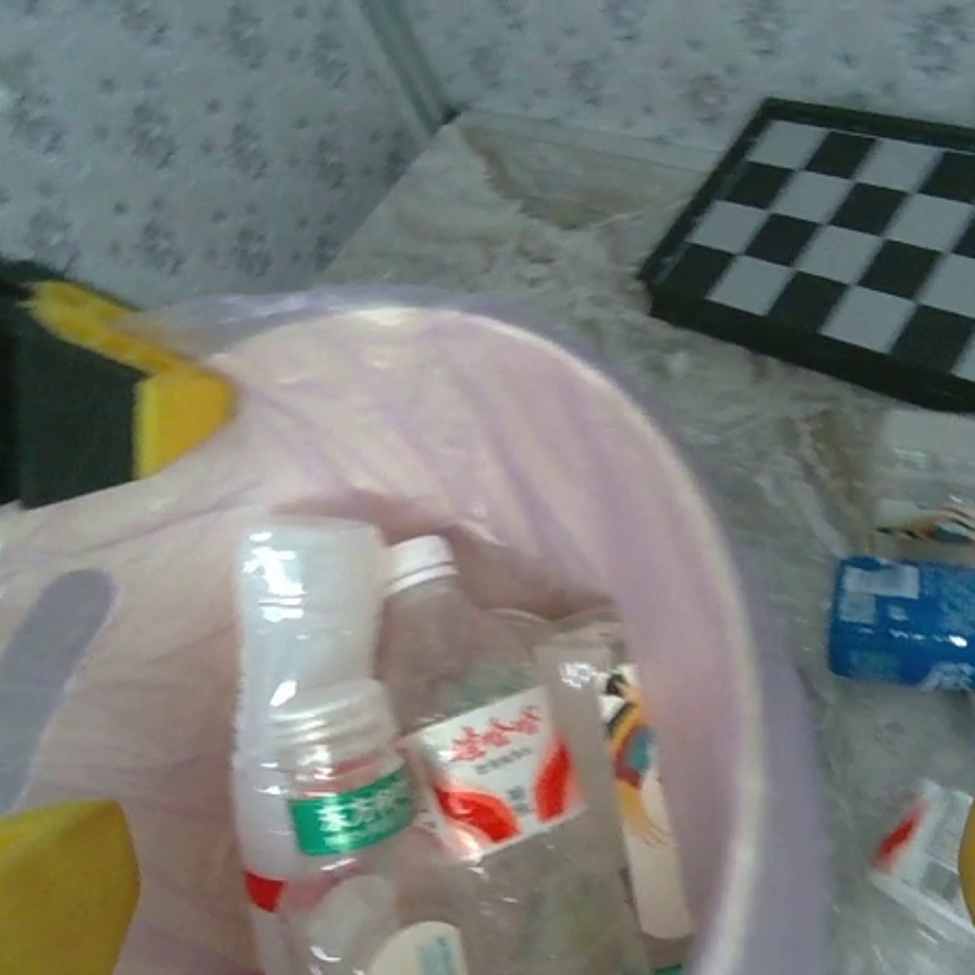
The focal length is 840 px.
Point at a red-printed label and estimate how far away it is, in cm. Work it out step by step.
Location: (498, 762)
Edges: (424, 803), (567, 748)
Apparent size = √((567 − 424)² + (803 − 748)²) = 153 px
Real size ≈ 5.5 cm
Depth = focal length × real size ÷ apparent size = 840 × 5.5 ÷ 153 = 30.2 cm
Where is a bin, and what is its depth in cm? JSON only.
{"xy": [67, 668], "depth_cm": 29.8}
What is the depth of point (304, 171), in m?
0.776
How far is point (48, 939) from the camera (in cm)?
7.9
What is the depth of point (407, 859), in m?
0.284
